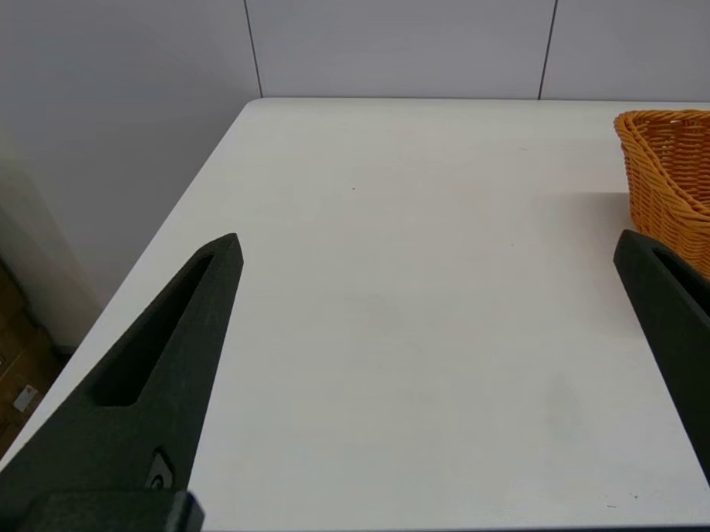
Is pixel <286, 199> further away from the camera than pixel <300, 329>?
A. No B. Yes
B. Yes
Which of pixel <11, 89> and pixel <456, 452> is at the greater distance from the camera?
A. pixel <456, 452> B. pixel <11, 89>
B. pixel <11, 89>
From pixel <420, 467>, how far is pixel <109, 308>?
A. 10.1 inches B. 21.6 inches
A. 10.1 inches
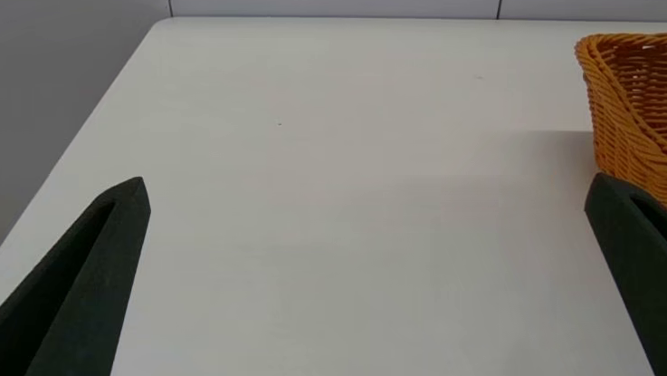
Is pixel <479, 75> further away from the camera than pixel <255, 193>?
A. No B. Yes
B. Yes
Which of pixel <45, 101> and pixel <404, 319> is at the greater distance from the camera?
A. pixel <45, 101> B. pixel <404, 319>
A. pixel <45, 101>
From pixel <270, 24>, how far is pixel <255, 193>?
A. 16.8 inches B. 33.1 inches C. 12.0 inches D. 23.6 inches
C. 12.0 inches
